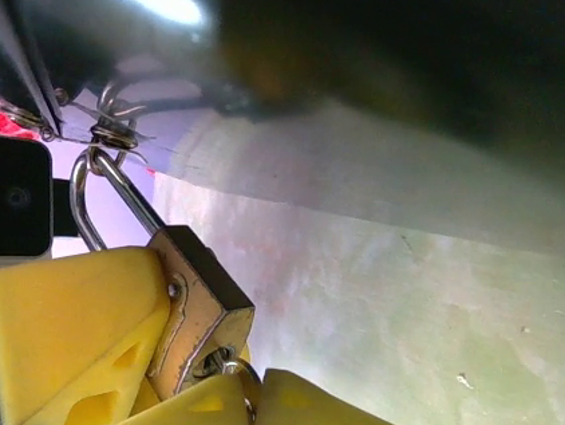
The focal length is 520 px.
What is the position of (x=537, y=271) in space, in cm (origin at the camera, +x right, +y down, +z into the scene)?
(6.0, 1.4, 12.9)

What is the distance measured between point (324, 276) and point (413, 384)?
69 mm

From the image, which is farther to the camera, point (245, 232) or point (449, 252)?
point (245, 232)

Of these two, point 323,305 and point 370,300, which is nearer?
point 370,300

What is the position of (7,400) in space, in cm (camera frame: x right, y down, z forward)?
(-5.0, 3.4, 9.1)

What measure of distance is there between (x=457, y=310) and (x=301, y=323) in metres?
0.105

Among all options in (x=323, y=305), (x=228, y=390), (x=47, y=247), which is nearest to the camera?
(x=228, y=390)

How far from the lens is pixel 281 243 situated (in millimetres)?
273

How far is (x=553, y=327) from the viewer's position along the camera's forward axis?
0.124 m

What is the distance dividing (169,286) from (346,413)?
4.1 centimetres

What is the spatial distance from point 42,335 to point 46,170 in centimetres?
9.8

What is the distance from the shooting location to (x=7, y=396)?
91mm

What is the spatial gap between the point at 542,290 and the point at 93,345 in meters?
0.101

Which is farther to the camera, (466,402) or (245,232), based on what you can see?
(245,232)

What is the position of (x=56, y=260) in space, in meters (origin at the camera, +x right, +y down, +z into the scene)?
(-0.045, 0.010, 0.100)

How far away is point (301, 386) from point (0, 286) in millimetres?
61

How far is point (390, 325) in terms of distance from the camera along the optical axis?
18.2cm

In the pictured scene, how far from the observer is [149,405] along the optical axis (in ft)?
0.359

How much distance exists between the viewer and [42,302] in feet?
0.317

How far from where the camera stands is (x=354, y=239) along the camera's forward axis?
20.7 centimetres

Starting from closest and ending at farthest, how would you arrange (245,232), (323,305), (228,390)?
(228,390), (323,305), (245,232)

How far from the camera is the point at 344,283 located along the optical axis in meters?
0.212

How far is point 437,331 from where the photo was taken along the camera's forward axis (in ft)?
0.524
